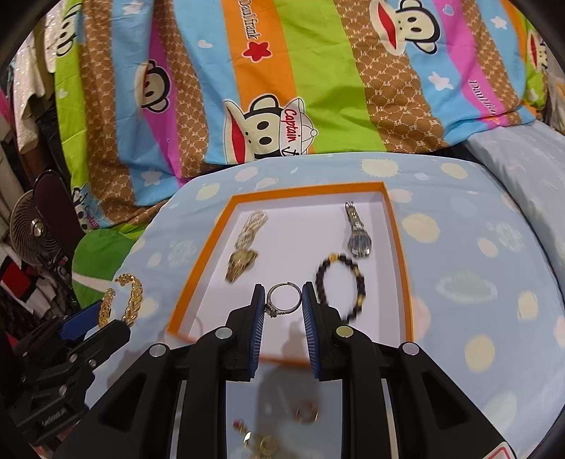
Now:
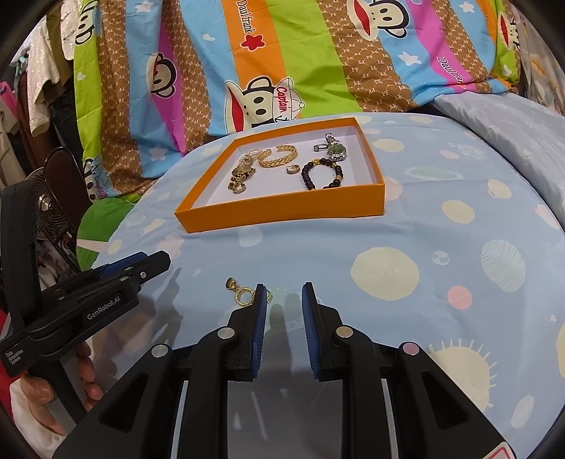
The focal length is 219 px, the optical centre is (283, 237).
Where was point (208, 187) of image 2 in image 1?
[203, 276]
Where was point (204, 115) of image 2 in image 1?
[201, 138]
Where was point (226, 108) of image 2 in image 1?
[225, 132]
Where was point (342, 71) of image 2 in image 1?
[363, 93]
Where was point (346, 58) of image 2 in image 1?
[369, 78]
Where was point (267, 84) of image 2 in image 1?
[274, 104]
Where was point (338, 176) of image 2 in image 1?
[360, 298]
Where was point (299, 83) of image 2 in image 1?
[312, 106]
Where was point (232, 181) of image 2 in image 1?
[230, 271]
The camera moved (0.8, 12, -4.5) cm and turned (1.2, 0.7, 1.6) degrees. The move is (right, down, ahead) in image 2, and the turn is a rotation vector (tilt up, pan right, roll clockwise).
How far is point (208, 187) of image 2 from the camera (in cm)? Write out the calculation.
In image 1: (203, 276)
Lens distortion: too large to triangulate
Estimated depth ≈ 27.4 cm
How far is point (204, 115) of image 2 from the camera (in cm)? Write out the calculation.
In image 1: (201, 138)
Lens distortion: too large to triangulate
Estimated depth ≈ 54.9 cm
